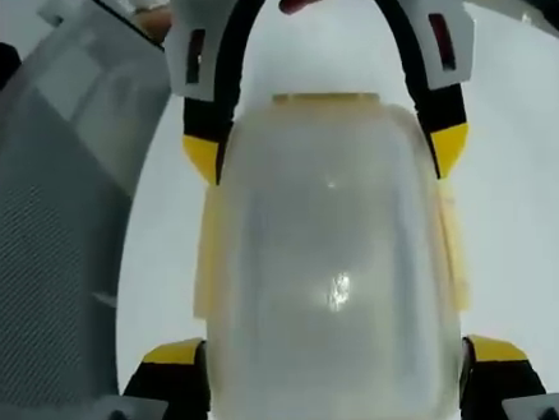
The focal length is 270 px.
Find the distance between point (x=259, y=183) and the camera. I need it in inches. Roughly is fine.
6 inches
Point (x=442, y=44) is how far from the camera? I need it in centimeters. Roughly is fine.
8 centimeters
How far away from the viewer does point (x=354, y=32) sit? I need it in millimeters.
289 millimeters
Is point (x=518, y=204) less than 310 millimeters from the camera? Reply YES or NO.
YES
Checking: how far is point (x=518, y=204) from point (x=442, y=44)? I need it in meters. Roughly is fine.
0.18 meters
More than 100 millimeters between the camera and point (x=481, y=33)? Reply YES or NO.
YES
